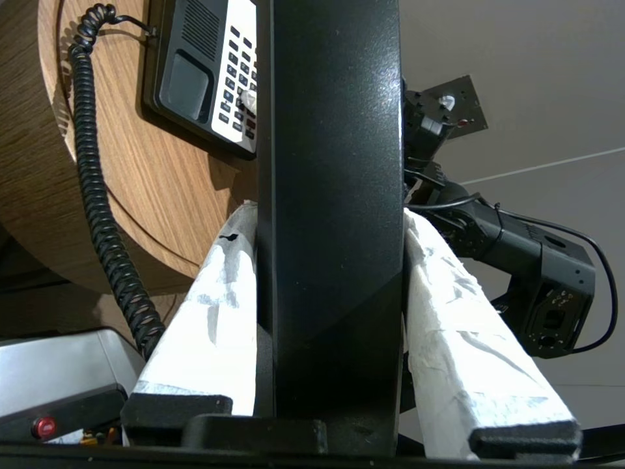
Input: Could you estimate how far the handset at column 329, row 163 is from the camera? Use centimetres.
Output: 9.5
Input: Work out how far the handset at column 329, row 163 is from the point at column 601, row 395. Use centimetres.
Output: 92.2
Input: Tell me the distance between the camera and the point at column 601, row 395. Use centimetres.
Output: 79.2
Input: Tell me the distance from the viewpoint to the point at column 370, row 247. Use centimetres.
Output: 9.6
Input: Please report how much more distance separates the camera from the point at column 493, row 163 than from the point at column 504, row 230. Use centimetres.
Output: 61.0
